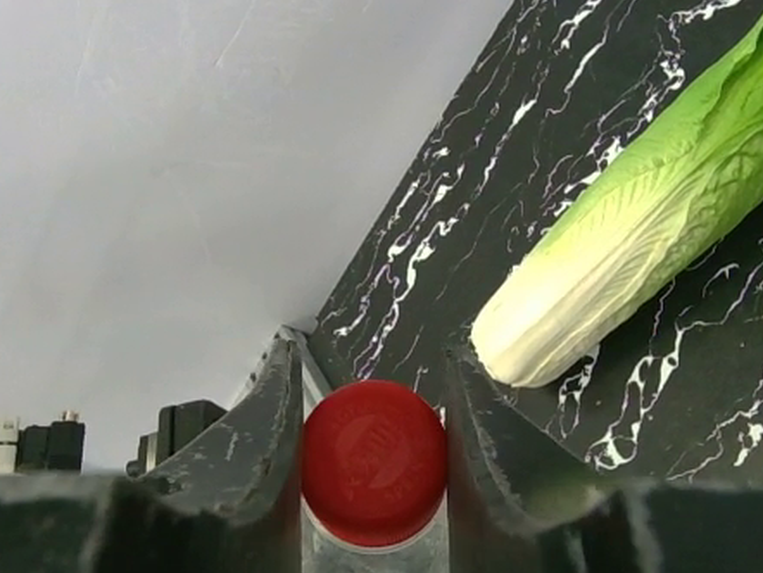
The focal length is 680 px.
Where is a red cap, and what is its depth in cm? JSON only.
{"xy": [375, 440], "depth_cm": 12.4}
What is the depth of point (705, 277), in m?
0.43
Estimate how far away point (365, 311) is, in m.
0.69
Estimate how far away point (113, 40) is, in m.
0.59
